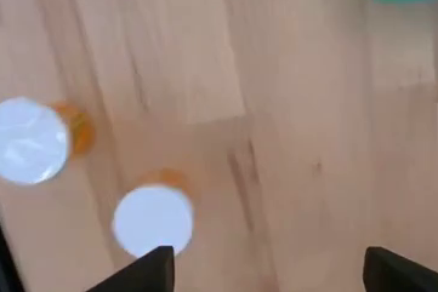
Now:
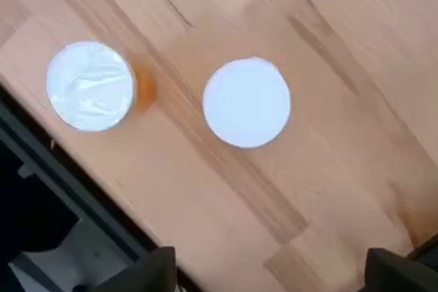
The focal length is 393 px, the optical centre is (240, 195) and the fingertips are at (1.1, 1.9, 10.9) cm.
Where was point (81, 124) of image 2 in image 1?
[1, 168]
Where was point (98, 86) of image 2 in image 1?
[32, 149]
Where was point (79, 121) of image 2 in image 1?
[0, 164]
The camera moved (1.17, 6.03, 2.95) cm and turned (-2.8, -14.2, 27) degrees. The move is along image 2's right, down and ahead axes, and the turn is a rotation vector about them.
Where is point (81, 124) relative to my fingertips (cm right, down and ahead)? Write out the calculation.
Match in image 1: (1, 168)
Lens distortion: small
With the camera's turn undone = (1, 168) rotated by (2.8, 14.2, -27) degrees = (124, 232)
Disparity in y = 232 - 124 = 108 px
Pixels from centre = 232 - 195 = 37 px
Depth = (focal length · move down - pixels from centre · move ahead) / disparity = (393 · 6.03 - 37 · 2.95) / 108 = (2369.79 - 109.15) / 108 = 2260.64 / 108 = 20.9 cm
Right of the camera = (x - centre x) · depth / focal length = (81 - 240) · 20.9 / 393 = -8.5 cm
Down from the camera = (y - centre y) · depth / focal length = (124 - 195) · 20.9 / 393 = -3.8 cm
Offset = (right, down, depth) - fingertips = (-8.5, -3.8, 20.9) - (1.1, 1.9, 10.9) = (-9.6, -5.7, 10.0) cm
Between the fingers? no
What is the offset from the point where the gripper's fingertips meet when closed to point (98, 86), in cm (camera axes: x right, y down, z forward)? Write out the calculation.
Match in image 1: (32, 149)
Lens distortion: small
With the camera's turn undone = (32, 149) rotated by (2.8, 14.2, -27) degrees = (139, 205)
Disparity in y = 205 - 86 = 119 px
Pixels from centre = 205 - 195 = 10 px
Depth = (focal length · move down - pixels from centre · move ahead) / disparity = (393 · 6.03 - 10 · 2.95) / 119 = (2369.79 - 29.5) / 119 = 2340.29 / 119 = 19.7 cm
Right of the camera = (x - centre x) · depth / focal length = (98 - 240) · 19.7 / 393 = -7.1 cm
Down from the camera = (y - centre y) · depth / focal length = (86 - 195) · 19.7 / 393 = -5.5 cm
Offset = (right, down, depth) - fingertips = (-7.1, -5.5, 19.7) - (1.1, 1.9, 10.9) = (-8.2, -7.4, 8.8) cm
Between the fingers? no
